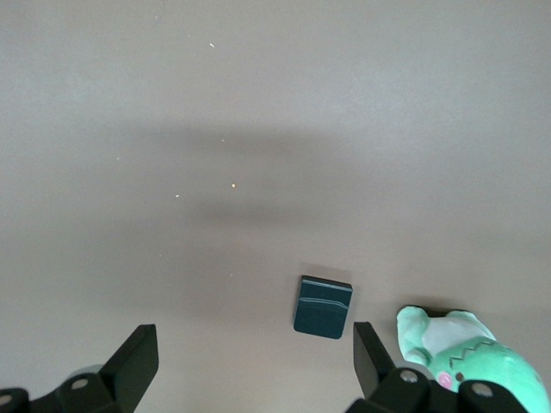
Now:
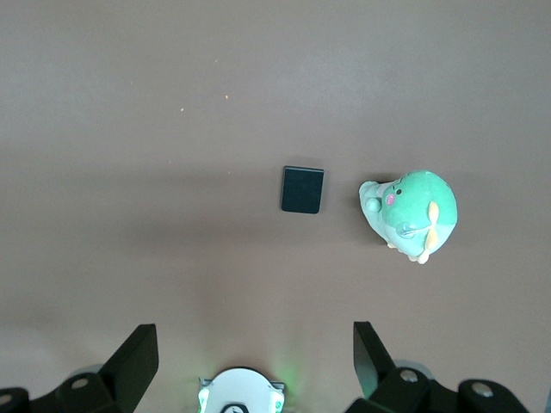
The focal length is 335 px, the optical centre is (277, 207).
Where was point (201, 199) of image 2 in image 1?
[194, 301]
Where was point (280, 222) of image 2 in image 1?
[290, 341]
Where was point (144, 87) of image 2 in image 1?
[132, 165]
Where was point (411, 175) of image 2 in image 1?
[479, 351]
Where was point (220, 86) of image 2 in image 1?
[226, 172]
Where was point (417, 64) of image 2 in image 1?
[494, 164]
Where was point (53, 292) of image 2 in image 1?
[21, 380]
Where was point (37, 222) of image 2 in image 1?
[6, 304]
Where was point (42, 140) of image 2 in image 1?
[14, 215]
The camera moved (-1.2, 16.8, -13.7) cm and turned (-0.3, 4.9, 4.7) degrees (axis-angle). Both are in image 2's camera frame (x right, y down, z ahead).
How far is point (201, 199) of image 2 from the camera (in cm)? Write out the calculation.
In image 1: (194, 301)
Lens distortion: small
With the camera's turn undone = (194, 301) rotated by (0.3, -4.9, -4.7) degrees = (171, 309)
Shift in y = 309 − 199 = 110 px
Pixels from centre = 309 − 207 = 102 px
Depth = (focal length × move down − pixels from centre × move ahead) ÷ shift = (335 × 16.8 − 102 × (-13.7)) ÷ 110 = (5628 − (-1397.4)) ÷ 110 = 7025.4 ÷ 110 = 63.9 cm
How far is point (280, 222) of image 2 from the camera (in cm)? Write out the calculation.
In image 1: (290, 341)
Lens distortion: small
With the camera's turn undone = (290, 341) rotated by (0.3, -4.9, -4.7) degrees = (272, 338)
Shift in y = 338 − 222 = 116 px
Pixels from centre = 338 − 207 = 131 px
Depth = (focal length × move down − pixels from centre × move ahead) ÷ shift = (335 × 16.8 − 131 × (-13.7)) ÷ 116 = (5628 − (-1794.7)) ÷ 116 = 7422.7 ÷ 116 = 64.0 cm
